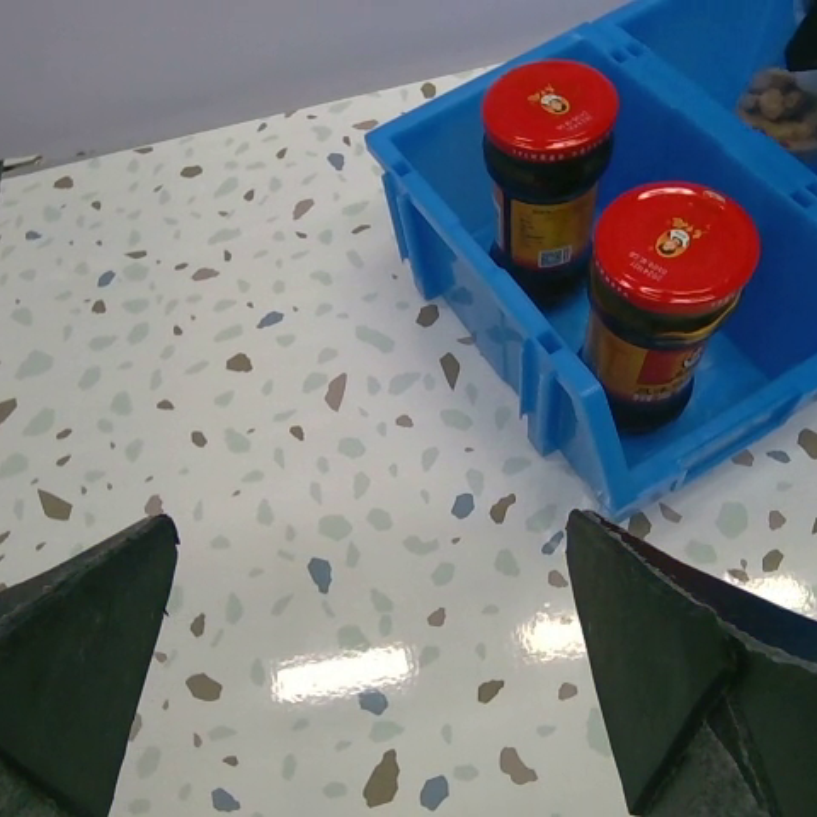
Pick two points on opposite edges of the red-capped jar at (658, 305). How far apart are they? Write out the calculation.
Actual span ≈ 6.0 cm
Edge pixels: (591, 271), (714, 333)
Span in the image = √((714 − 591)² + (333 − 271)²) = 138 px
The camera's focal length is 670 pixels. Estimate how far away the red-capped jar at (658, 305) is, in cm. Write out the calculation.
Distance from the camera = focal length × actual span / span in the image = 670 × 6.0 / 138 = 29.1 cm
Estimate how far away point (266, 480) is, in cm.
40.4
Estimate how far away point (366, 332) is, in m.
0.44
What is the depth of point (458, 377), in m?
0.42
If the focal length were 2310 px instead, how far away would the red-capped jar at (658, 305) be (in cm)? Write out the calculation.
Distance from the camera = focal length × actual span / span in the image = 2310 × 6.0 / 138 = 100.4 cm
